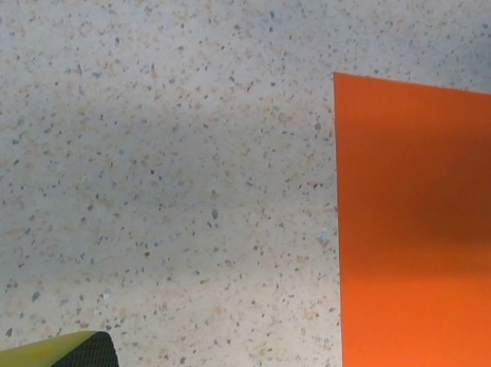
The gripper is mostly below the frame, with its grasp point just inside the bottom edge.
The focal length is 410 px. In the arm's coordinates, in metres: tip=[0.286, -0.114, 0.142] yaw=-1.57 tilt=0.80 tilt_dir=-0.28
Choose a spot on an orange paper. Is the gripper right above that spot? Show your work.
Orange paper: at (464, 214)
Spot straight below the gripper: (243, 336)
Offset right in the image ≈ 0.141 m
Offset up in the image ≈ 0.076 m
Image right, in the arm's axes = (cos(yaw), sin(yaw)) = (cos(-1.57), sin(-1.57)) = (0.001, -1.000)
Image up, in the arm's axes = (-sin(yaw), cos(yaw)) = (1.000, 0.001)
Move = offset right × image right + offset up × image up = 0.141 × (0.001, -1.000) + 0.076 × (1.000, 0.001) = (0.076, -0.141) m
Goal = tip + move = (0.286, -0.114) + (0.076, -0.141) = (0.362, -0.255) m
Length of the move = √(0.076² + (-0.141)²) = 0.160 m
Lined up (within 0.02 m)? 0.160 ≥ 0.02, so no
